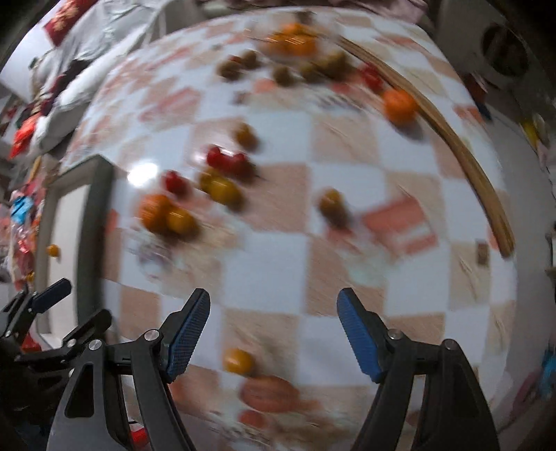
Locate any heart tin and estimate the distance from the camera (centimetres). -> I don't see the heart tin anywhere in the frame.
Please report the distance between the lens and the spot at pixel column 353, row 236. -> It's about 16.1 centimeters away.
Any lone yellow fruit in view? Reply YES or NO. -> YES.
